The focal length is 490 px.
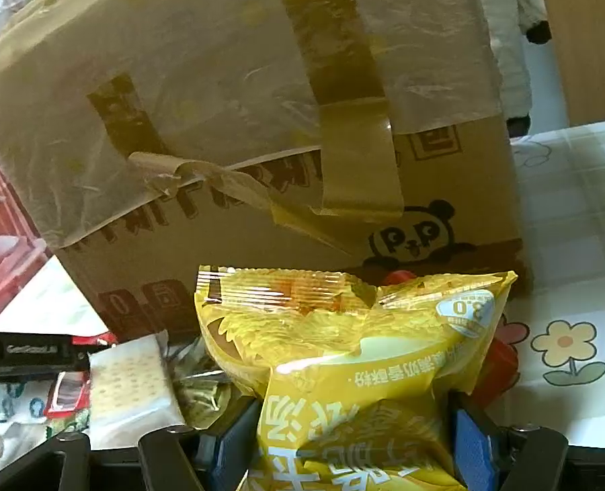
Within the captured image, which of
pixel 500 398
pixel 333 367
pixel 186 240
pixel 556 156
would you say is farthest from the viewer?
pixel 556 156

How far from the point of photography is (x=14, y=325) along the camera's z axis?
51.4 centimetres

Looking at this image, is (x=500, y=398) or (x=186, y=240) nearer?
(x=500, y=398)

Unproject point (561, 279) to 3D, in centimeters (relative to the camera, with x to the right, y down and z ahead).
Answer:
(13.6, 1.6, 24.0)

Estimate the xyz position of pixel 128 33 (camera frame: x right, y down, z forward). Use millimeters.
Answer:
(-82, -99, 210)

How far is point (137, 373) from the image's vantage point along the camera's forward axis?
27.4 cm

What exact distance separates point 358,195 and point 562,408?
125 millimetres

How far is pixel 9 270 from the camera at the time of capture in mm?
943

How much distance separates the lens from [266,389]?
0.122 m

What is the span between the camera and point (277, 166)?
23.2 centimetres

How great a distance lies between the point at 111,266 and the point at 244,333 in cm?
20.2

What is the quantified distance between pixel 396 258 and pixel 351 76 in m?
0.094

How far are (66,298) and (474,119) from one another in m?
0.462

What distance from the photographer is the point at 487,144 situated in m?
0.202

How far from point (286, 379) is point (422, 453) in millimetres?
37

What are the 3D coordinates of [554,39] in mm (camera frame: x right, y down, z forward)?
(293, -254, 513)

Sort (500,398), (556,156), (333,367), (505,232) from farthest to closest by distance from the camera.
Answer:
(556,156) → (505,232) → (500,398) → (333,367)

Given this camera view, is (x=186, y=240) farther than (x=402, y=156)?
Yes

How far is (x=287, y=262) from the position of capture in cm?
26.7

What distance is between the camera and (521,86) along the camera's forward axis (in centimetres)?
73.4

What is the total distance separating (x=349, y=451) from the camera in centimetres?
10.9

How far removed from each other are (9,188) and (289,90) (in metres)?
0.944

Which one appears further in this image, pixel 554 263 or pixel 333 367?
pixel 554 263
